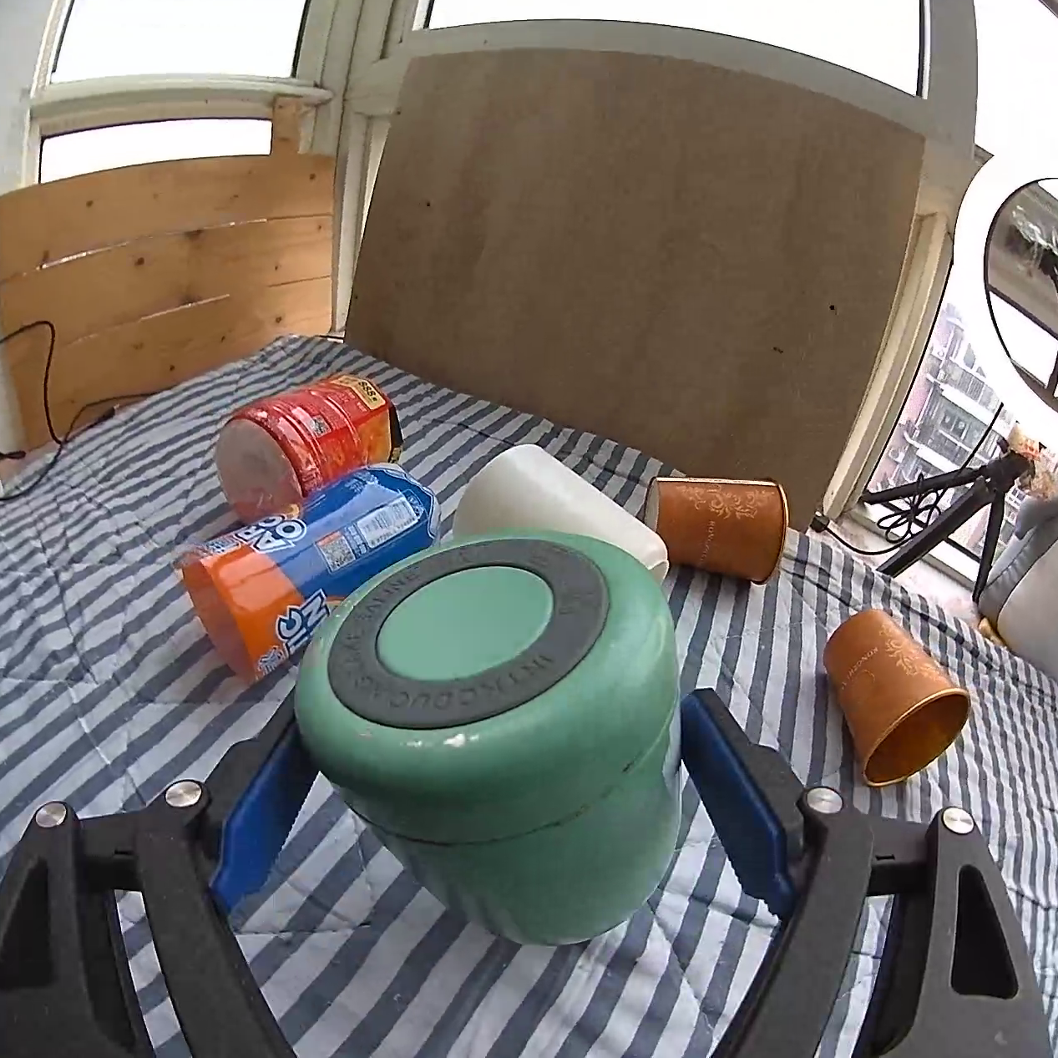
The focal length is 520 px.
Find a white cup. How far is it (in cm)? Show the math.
Pixel: (521, 490)
Opposite edges: (469, 484), (642, 523)
Span in pixels = √((642 - 469)² + (523 - 484)²) = 177 px
Physical span ≈ 8.9 cm
Distance from the camera = focal length · physical span / span in pixels = 520 · 8.9 / 177 = 26.1 cm
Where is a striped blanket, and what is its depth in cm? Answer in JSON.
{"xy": [71, 679], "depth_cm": 18.7}
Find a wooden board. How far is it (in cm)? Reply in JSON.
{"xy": [650, 253], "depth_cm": 37.8}
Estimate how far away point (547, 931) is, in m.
0.101
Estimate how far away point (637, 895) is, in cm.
10.8
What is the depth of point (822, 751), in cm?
22.3
